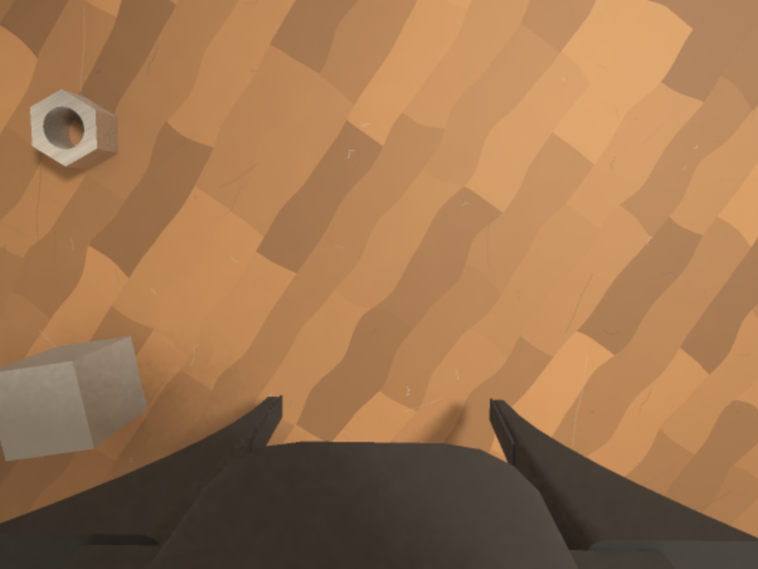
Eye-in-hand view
Q1. Where does the nut at <58, 125> lie vertically with respect to the gripper's line of approach, according to the wrist camera (inches)?
A1. Up: 3.3 inches.

Q2. Is the spot at <199, 324> on the gripper's line, within 2 inches?
A2. Nope.

Q3. Along the gripper's forward direction, how far do the fingertips have left to the nut at <58, 125> (inches)?
A3. Approximately 0.6 inches.

